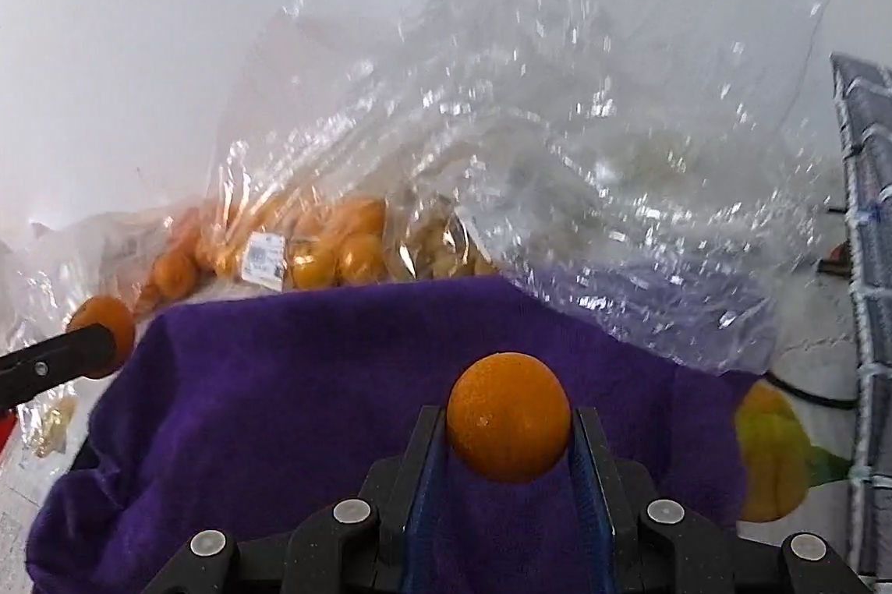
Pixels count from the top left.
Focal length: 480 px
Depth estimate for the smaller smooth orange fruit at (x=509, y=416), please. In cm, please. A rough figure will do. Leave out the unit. 11
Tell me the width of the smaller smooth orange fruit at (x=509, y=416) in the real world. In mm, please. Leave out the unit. 30
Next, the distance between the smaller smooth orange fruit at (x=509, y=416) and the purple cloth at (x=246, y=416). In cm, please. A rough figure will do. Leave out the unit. 19
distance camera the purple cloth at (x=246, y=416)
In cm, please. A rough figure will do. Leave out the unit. 23
